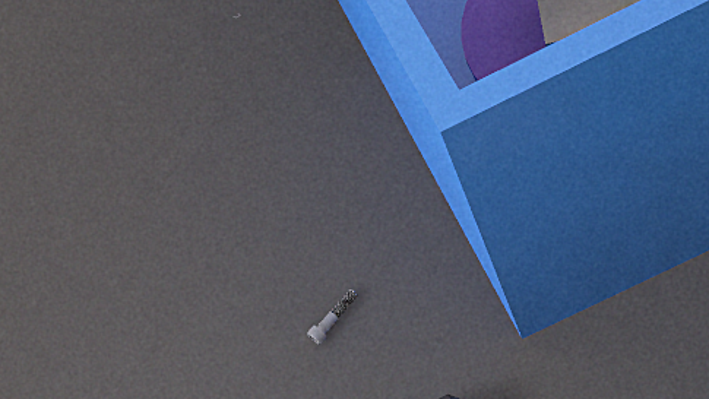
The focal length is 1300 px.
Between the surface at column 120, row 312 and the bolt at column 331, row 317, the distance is 8.6 cm.
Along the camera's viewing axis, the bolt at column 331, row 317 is 45.4 cm out.
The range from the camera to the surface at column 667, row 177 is 39.4 cm.
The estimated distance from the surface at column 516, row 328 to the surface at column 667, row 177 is 7.5 cm.
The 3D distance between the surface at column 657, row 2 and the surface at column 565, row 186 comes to 6.2 cm.
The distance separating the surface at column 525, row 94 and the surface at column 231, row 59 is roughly 22.3 cm.
